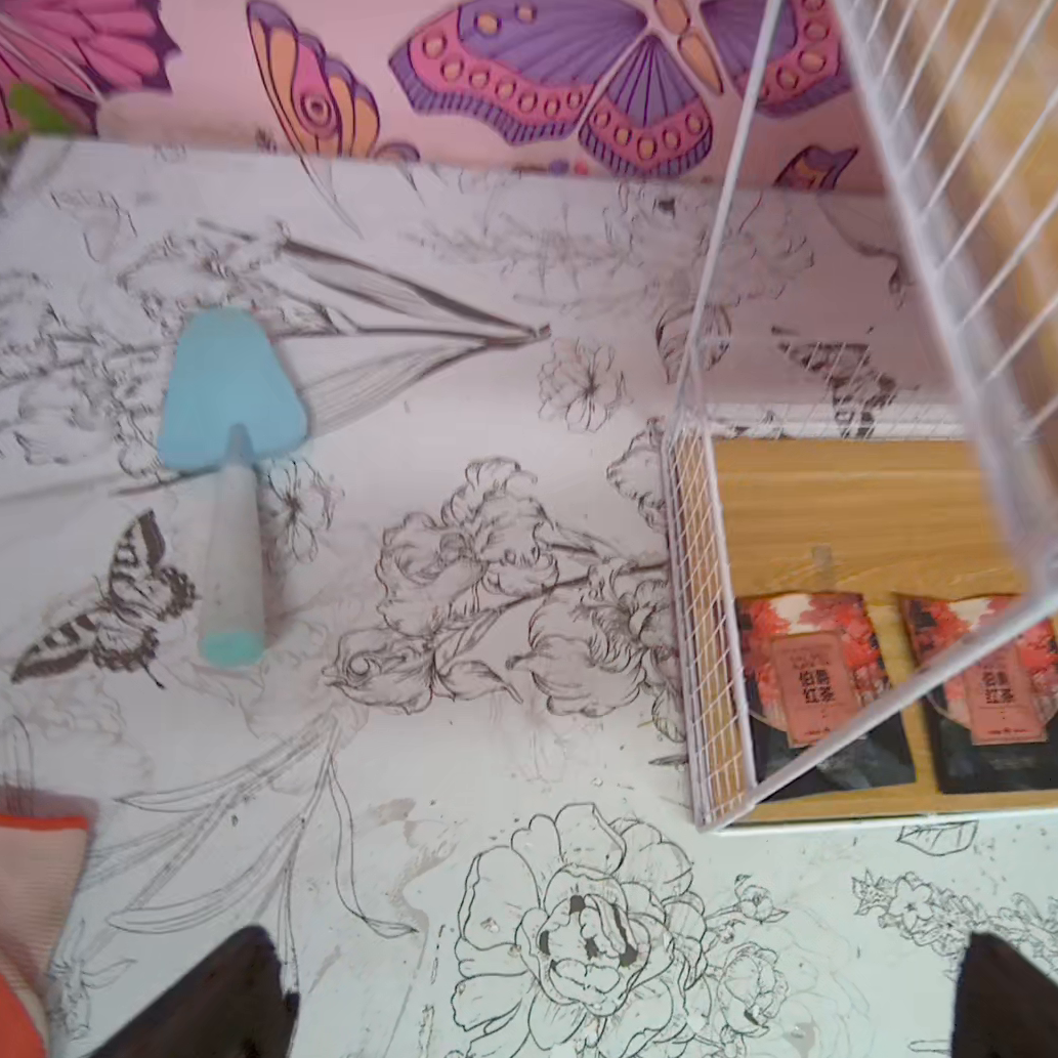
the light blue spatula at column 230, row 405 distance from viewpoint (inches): 14.4
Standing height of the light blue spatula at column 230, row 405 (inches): 1.5
